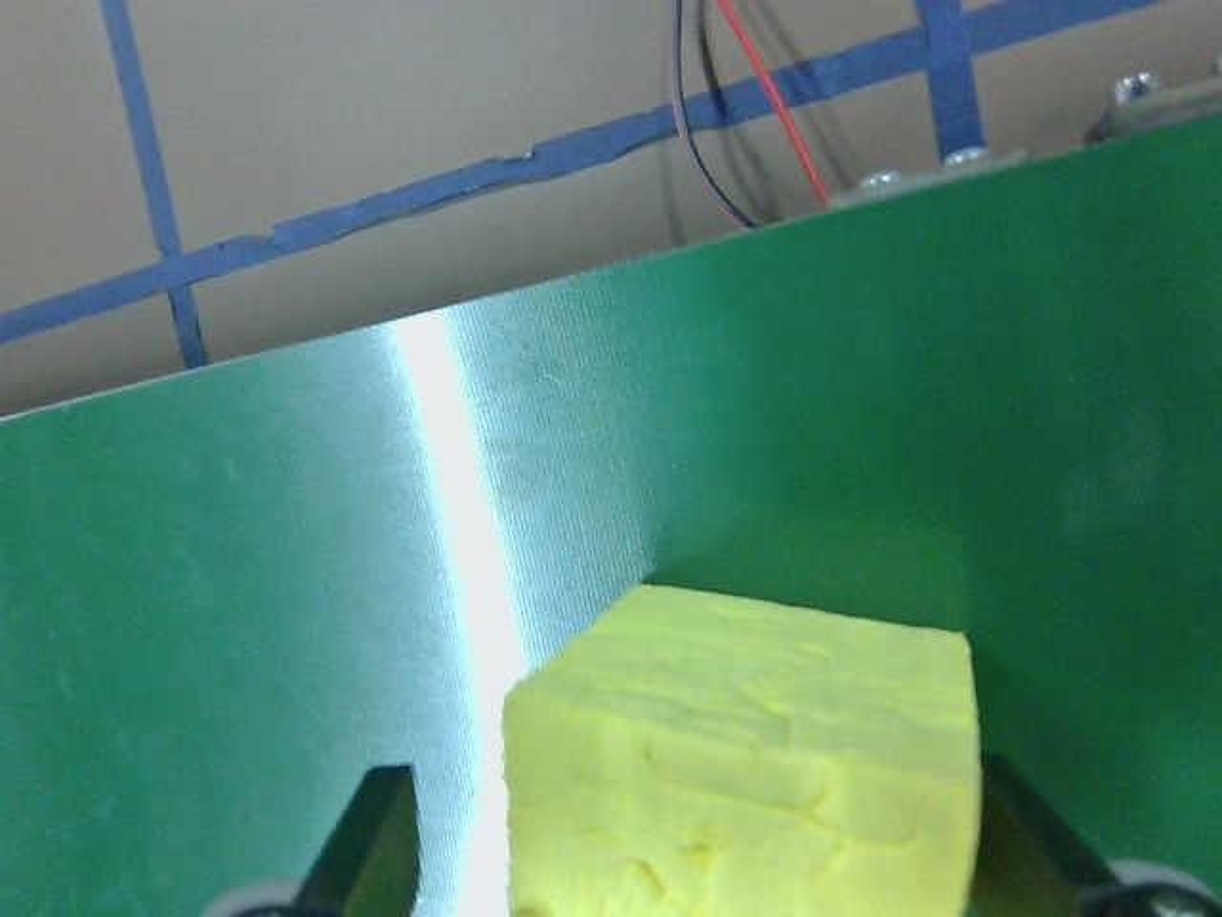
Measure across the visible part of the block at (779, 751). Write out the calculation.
Actual size ~ 6.4 cm
Opposite edges: (505, 751), (980, 751)
Size in pixels = 980 - 505 = 475 px
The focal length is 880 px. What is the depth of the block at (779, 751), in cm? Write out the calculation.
Depth = focal length * actual size / size in pixels = 880 * 6.4 / 475 = 11.9 cm
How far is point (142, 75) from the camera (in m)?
0.278
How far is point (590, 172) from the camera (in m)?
0.235
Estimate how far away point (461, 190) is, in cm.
24.8
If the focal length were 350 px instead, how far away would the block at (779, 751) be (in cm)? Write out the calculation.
Depth = focal length * actual size / size in pixels = 350 * 6.4 / 475 = 4.7 cm
